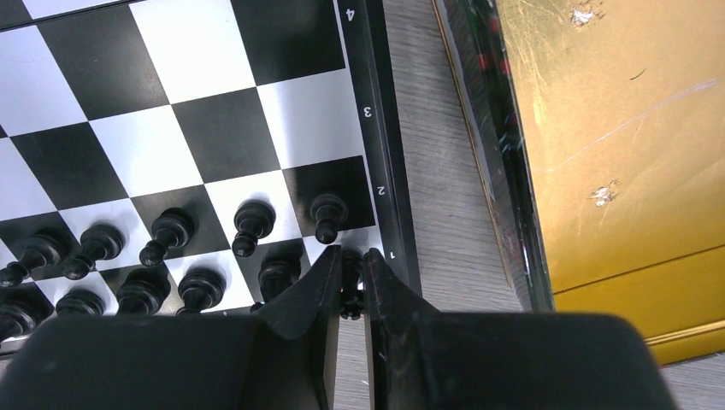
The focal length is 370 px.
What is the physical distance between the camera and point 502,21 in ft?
0.42

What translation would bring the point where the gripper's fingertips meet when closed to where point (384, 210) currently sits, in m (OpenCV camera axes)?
(0.014, -0.018, 0.002)

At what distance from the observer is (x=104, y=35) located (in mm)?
119

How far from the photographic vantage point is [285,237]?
157 mm

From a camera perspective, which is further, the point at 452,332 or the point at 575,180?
the point at 575,180

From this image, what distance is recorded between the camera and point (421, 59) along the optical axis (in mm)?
138

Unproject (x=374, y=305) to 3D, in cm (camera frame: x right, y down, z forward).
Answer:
(0.4, 2.3, 8.7)

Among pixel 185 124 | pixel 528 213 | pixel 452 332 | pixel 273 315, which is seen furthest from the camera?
pixel 185 124

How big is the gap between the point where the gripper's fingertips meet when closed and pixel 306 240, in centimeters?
2.1

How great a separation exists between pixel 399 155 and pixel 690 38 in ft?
0.37

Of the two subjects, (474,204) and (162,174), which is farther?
(474,204)

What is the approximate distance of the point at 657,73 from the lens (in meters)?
0.14

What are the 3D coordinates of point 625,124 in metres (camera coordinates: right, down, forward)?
(0.108, -0.034, 0.148)

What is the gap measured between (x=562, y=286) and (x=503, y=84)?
0.14 metres

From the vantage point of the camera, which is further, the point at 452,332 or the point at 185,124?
the point at 185,124

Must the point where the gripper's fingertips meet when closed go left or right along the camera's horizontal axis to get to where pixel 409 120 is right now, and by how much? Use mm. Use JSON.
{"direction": "right", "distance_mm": 24}

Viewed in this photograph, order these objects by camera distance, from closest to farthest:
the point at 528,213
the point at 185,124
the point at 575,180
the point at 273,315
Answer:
the point at 273,315 < the point at 528,213 < the point at 185,124 < the point at 575,180

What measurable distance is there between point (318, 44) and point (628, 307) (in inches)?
6.92

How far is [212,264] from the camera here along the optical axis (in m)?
0.16

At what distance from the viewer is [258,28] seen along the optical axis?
4.67 inches

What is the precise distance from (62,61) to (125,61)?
2.1 cm

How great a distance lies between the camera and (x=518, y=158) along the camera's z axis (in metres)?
0.10

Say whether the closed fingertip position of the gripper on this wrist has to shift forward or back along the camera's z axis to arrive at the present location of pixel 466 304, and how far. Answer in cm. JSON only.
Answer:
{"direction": "forward", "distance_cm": 4.8}

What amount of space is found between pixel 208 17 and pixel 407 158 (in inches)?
3.51

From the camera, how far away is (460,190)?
0.17 metres

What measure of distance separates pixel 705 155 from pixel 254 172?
187 mm

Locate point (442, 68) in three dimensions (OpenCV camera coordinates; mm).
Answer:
(32, -54, 140)
